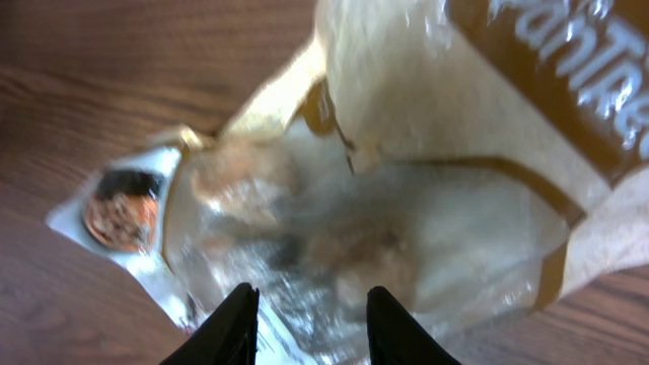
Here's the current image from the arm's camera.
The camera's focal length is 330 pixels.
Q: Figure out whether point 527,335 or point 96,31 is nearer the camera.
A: point 527,335
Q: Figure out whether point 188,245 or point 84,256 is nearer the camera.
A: point 188,245
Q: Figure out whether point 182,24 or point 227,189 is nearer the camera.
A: point 227,189
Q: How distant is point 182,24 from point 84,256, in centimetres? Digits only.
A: 15.8
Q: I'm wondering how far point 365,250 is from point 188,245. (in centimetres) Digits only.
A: 7.0
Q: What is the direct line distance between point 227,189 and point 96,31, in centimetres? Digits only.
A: 12.1
